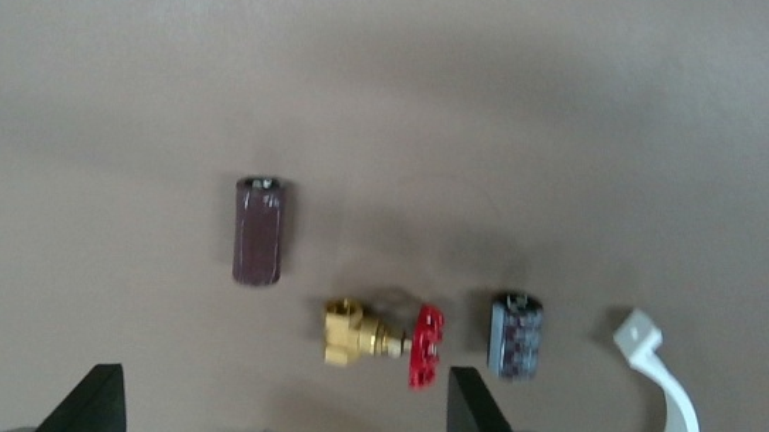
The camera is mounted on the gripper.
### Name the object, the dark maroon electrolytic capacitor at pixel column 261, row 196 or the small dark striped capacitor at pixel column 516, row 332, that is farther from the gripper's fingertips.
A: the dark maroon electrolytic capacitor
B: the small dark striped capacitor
B

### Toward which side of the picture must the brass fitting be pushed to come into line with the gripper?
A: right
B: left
B

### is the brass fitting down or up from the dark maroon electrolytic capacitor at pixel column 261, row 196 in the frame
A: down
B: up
A

